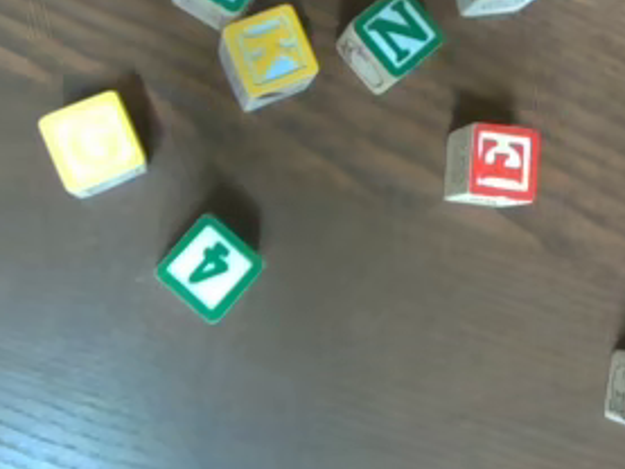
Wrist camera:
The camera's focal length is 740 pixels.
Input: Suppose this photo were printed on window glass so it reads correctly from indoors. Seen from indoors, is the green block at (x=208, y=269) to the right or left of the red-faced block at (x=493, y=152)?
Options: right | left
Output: left
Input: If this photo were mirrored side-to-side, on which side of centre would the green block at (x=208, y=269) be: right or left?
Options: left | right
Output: right
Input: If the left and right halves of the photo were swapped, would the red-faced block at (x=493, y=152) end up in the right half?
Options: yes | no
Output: no
